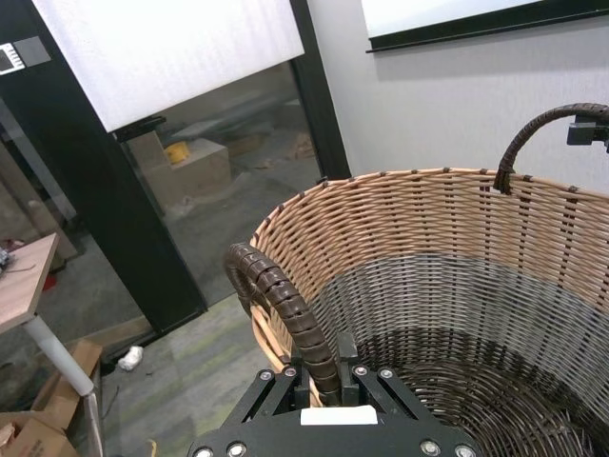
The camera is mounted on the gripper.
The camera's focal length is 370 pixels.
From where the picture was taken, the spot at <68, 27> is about 1.40m away.
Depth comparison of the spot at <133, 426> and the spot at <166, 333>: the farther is the spot at <166, 333>.
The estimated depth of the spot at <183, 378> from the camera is 1.65m.
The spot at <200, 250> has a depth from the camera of 1.96m.
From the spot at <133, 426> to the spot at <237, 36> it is 1.73m.
